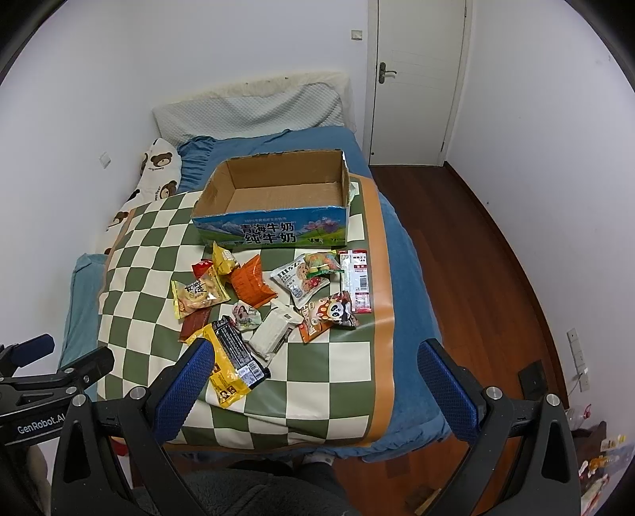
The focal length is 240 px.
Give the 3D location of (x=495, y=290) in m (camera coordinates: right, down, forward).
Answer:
(1.216, 0.146, 1.328)

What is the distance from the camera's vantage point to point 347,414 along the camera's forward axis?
0.39 meters

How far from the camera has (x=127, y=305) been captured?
478 millimetres

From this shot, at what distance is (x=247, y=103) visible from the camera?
146.7 cm

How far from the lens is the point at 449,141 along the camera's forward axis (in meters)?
1.92

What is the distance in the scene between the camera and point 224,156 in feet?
4.87

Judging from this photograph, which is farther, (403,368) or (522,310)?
(522,310)

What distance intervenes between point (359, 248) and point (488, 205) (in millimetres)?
1858

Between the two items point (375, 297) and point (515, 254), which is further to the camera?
point (515, 254)

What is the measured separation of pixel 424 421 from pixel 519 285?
5.188 feet

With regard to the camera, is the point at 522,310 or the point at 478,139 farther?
the point at 478,139

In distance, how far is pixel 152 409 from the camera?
0.207 feet

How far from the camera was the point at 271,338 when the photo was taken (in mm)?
425

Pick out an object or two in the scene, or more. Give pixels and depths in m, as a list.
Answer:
- white door (417, 79): 1.426 m
- orange bag (252, 284): 0.466 m
- yellow-and-black bag (232, 363): 0.407 m
- panda packet (331, 314): 0.429 m
- empty cardboard box (274, 232): 0.493 m
- blue bedsheet (405, 254): 0.515 m

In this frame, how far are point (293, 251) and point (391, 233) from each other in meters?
0.22

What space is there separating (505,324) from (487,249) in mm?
614

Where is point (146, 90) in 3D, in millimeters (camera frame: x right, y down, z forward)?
(-1314, -1386, 1164)

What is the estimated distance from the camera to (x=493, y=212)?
5.282 ft
